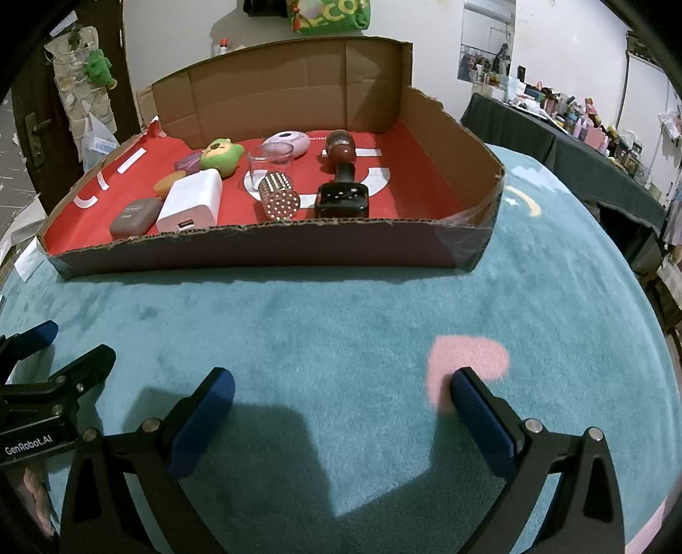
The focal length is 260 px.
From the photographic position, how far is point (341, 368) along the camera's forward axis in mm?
112

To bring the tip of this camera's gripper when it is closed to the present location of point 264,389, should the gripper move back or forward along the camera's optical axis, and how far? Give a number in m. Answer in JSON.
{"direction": "back", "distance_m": 0.024}

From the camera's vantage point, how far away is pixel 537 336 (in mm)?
117

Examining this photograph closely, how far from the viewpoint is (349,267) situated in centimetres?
14.8

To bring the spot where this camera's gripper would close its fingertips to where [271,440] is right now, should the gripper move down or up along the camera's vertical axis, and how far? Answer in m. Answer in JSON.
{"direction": "down", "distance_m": 0.022}

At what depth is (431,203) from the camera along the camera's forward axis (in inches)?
6.70

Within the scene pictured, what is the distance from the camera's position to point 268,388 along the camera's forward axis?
4.17 inches

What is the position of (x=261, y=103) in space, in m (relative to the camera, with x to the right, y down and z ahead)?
(-0.104, -0.251, 0.261)

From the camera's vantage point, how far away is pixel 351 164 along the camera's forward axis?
19.6cm

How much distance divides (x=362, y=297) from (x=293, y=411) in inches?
2.64

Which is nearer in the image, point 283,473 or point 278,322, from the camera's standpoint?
point 283,473

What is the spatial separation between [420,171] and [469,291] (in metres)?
0.116

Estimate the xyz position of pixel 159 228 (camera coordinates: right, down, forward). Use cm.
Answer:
(-12.9, -4.8, 14.9)

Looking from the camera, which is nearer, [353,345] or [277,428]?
[277,428]

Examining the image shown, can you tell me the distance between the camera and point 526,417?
0.296 ft

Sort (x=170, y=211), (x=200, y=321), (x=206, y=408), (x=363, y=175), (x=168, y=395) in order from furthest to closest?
(x=363, y=175) → (x=170, y=211) → (x=200, y=321) → (x=168, y=395) → (x=206, y=408)

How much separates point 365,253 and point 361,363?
0.182ft

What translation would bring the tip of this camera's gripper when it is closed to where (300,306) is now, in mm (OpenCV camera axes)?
(-22, -31, 3)

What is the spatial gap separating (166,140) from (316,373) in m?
0.388

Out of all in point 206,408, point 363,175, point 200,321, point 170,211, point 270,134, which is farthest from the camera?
point 270,134

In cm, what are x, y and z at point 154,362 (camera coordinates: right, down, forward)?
(-9.9, 3.5, 11.0)

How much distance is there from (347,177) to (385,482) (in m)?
0.188

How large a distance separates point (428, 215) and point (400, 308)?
0.259 ft

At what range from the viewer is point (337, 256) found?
5.36 inches

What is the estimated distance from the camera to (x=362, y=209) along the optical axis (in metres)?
0.151

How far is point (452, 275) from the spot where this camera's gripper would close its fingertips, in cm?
8.2

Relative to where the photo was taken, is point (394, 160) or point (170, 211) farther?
point (394, 160)
